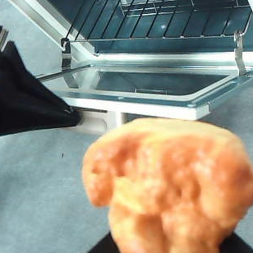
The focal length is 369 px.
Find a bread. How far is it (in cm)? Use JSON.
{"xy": [172, 195], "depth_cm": 8.7}
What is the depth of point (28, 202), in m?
0.51
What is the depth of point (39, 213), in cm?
49.3
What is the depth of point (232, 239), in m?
0.10
